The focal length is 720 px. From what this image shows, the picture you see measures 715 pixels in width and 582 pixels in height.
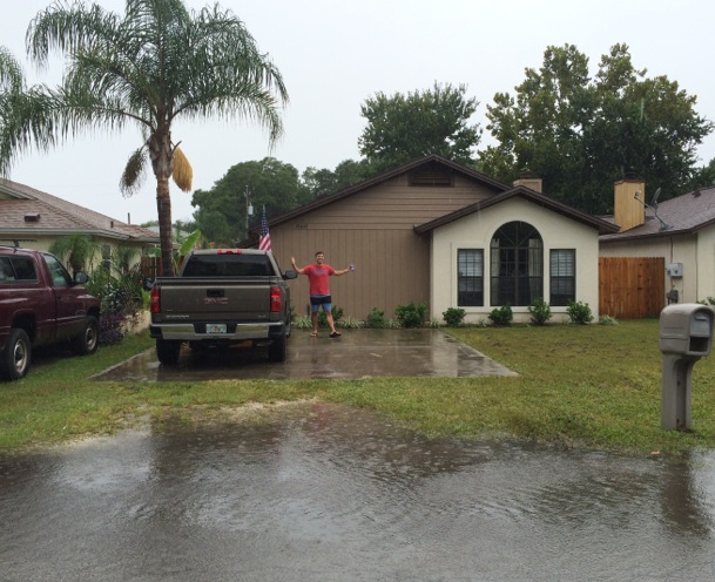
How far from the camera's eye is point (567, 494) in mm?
5005

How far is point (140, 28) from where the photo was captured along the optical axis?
14.9 meters

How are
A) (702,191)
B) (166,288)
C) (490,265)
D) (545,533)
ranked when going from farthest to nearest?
(702,191) > (490,265) > (166,288) > (545,533)

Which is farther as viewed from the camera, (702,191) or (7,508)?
(702,191)

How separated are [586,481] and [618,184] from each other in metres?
23.3

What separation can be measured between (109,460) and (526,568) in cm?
355

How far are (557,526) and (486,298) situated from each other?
14317mm

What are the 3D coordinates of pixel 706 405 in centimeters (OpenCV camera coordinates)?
(375, 123, 783)

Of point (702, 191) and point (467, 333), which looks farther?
point (702, 191)

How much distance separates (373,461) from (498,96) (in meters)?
44.9

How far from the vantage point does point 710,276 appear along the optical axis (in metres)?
20.6

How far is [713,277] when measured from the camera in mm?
20638

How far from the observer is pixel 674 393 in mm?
6634

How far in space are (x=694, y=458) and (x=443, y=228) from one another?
42.0 feet

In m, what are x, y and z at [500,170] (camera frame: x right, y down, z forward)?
(8.89, -7.48, 44.71)

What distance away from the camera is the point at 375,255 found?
1905cm

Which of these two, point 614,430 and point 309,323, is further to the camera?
point 309,323

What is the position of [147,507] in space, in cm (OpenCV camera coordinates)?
(-138, 142, 471)

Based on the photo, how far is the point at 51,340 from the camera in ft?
36.3

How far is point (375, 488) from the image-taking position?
512 centimetres

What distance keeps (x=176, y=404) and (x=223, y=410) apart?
617mm

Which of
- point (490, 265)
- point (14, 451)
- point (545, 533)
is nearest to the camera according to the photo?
point (545, 533)

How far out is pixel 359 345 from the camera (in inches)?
543
